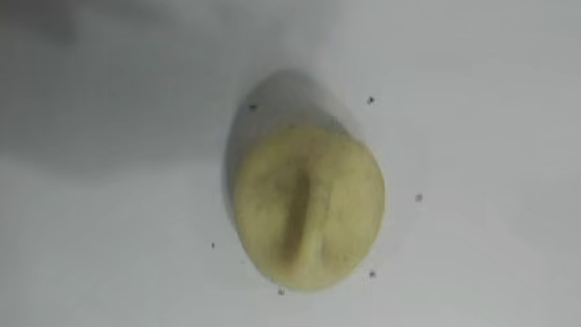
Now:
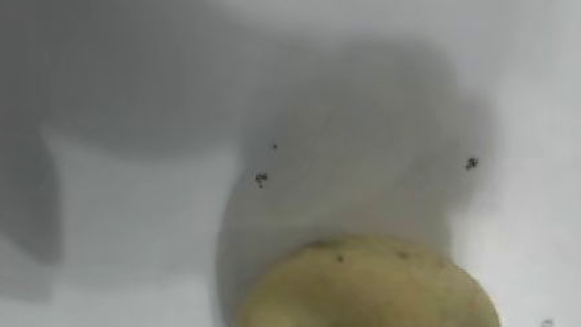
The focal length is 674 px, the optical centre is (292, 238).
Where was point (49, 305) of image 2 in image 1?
[126, 178]
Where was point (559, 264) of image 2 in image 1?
[425, 162]
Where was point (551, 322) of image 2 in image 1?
[421, 196]
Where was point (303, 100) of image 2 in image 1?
[277, 63]
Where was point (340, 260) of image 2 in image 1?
[293, 131]
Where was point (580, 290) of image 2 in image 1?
[439, 179]
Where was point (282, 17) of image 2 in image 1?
[266, 17]
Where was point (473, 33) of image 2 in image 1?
[371, 29]
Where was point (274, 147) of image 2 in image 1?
[261, 88]
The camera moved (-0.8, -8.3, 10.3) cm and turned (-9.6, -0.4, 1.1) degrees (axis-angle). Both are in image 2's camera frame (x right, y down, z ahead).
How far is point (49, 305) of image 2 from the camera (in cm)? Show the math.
Same point in image 1: (126, 178)
Lens distortion: small
Without the rotation = (126, 178) rotated by (9.6, 0.4, -1.1) degrees = (124, 65)
Disparity in y = 65 − 305 = -240 px
Pixels from centre = 65 − 238 = -173 px
Depth = (focal length × move down − pixels from centre × move ahead) ÷ disparity = (674 × (-8.3) − (-173) × 10.3) ÷ (-240) = (-5594.2 − (-1781.9)) ÷ (-240) = -3812.3 ÷ (-240) = 15.9 cm
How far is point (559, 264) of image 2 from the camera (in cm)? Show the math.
Same point in image 1: (425, 162)
Lens distortion: small
Without the rotation = (425, 162) rotated by (9.6, 0.4, -1.1) degrees = (432, 41)
Disparity in y = 41 − 264 = -223 px
Pixels from centre = 41 − 238 = -197 px
Depth = (focal length × move down − pixels from centre × move ahead) ÷ disparity = (674 × (-8.3) − (-197) × 10.3) ÷ (-223) = (-5594.2 − (-2029.1)) ÷ (-223) = -3565.1 ÷ (-223) = 16.0 cm
